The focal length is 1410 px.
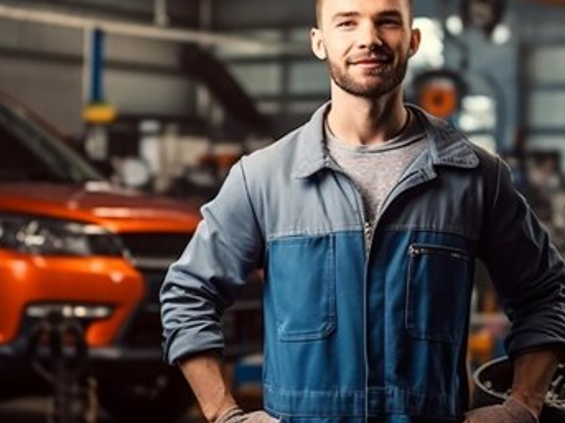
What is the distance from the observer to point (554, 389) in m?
2.61

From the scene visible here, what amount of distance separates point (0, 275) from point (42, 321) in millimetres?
524

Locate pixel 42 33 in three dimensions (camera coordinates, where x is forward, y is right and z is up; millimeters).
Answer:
(20027, -3367, 2495)

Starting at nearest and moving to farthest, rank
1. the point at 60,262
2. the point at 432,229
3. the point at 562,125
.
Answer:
the point at 432,229, the point at 60,262, the point at 562,125

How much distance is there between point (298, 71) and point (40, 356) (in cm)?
1706

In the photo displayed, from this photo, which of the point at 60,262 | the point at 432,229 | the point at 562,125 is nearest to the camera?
the point at 432,229

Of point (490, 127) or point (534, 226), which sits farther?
point (490, 127)

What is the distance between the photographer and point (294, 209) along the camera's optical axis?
6.61 ft

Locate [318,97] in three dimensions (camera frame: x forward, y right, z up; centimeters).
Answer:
(2106, 54, 169)

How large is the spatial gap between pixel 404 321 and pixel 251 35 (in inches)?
796

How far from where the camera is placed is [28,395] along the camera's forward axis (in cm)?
653

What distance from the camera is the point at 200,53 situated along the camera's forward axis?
71.8 ft

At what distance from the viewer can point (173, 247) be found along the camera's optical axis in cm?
561

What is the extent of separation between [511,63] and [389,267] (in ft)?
56.7

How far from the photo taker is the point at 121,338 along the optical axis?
531cm

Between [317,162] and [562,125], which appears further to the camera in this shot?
[562,125]

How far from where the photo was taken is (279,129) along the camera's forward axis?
21639 millimetres

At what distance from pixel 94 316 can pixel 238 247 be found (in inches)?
129

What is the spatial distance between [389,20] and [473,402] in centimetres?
80

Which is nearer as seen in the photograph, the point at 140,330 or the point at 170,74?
the point at 140,330

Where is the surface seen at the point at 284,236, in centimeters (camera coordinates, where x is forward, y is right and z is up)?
(202, 0, -4)

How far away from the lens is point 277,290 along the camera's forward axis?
79.6 inches

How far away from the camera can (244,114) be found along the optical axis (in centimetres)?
2174
